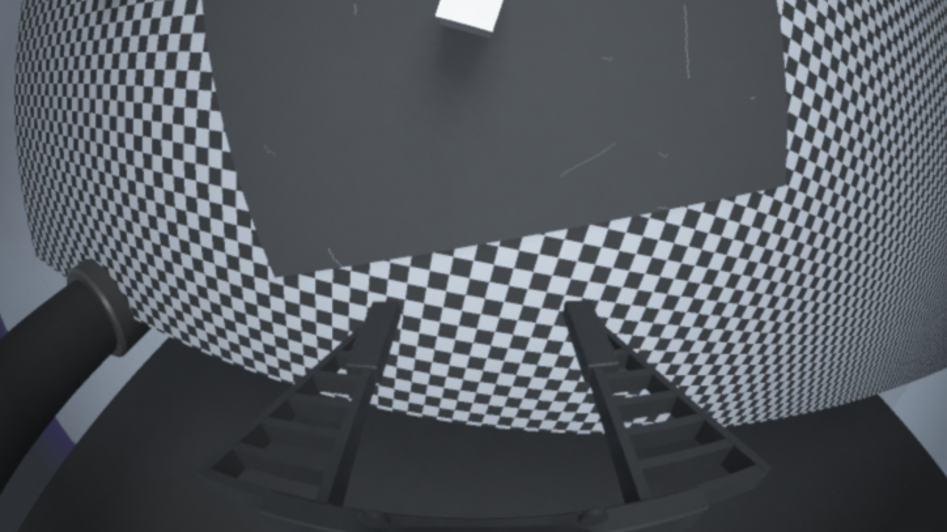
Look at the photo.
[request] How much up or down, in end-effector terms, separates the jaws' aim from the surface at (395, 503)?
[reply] Down: 39 cm.
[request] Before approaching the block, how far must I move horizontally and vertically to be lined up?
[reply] Left: 0 cm, then up: 11 cm.
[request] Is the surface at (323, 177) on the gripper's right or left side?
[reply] Left.
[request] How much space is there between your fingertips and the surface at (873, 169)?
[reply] Approximately 30 cm.
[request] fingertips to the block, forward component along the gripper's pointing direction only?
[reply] Approximately 3 cm.
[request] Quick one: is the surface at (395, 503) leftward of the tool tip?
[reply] Yes.
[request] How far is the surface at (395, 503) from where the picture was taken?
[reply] Approximately 36 cm.
